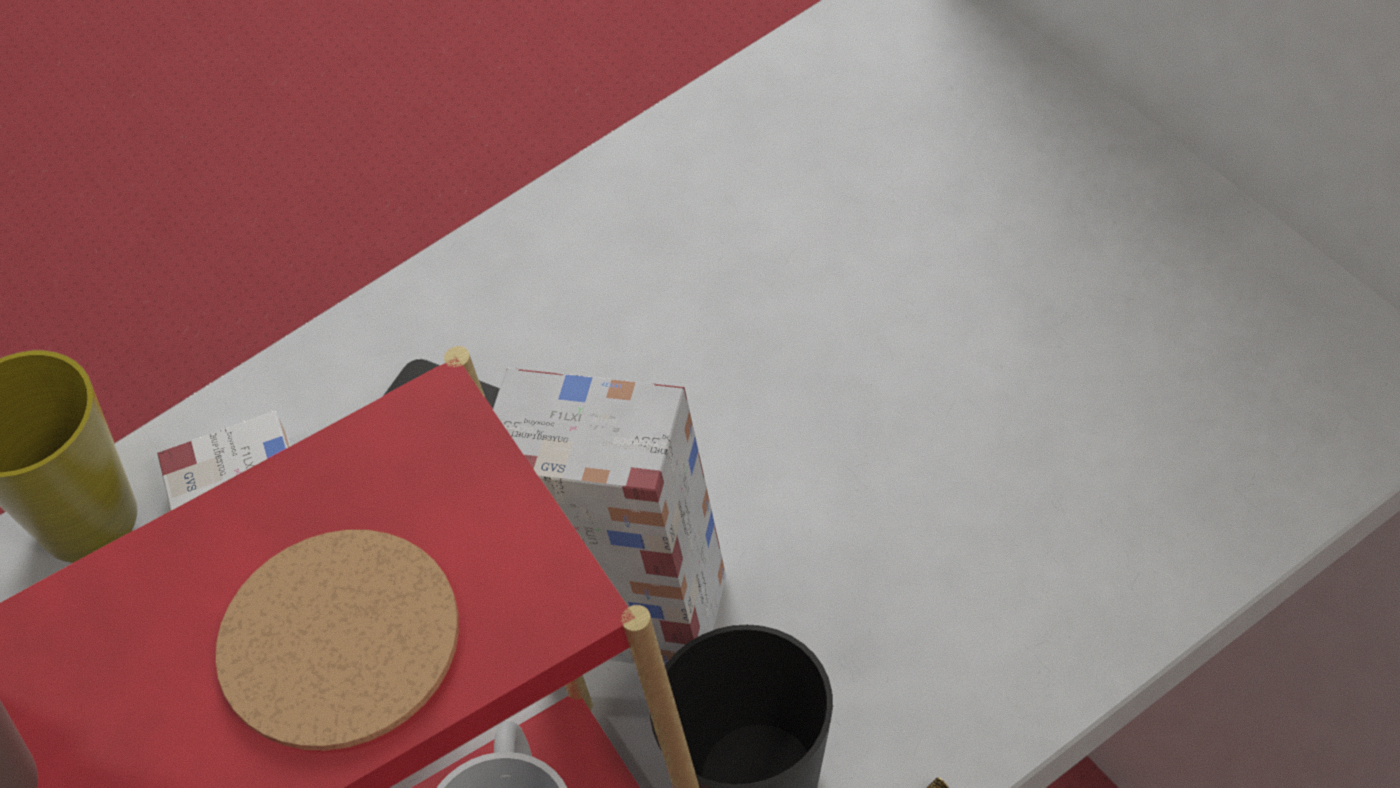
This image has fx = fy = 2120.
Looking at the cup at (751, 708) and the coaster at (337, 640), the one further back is the cup.
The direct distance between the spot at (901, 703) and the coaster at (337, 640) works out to 41 centimeters.
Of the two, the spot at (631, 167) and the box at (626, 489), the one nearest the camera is the box at (626, 489).
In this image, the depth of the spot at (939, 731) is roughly 112 centimeters.
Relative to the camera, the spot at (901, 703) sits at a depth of 113 centimeters.
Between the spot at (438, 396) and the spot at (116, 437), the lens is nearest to the spot at (438, 396).
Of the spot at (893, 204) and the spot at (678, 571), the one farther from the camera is the spot at (893, 204).
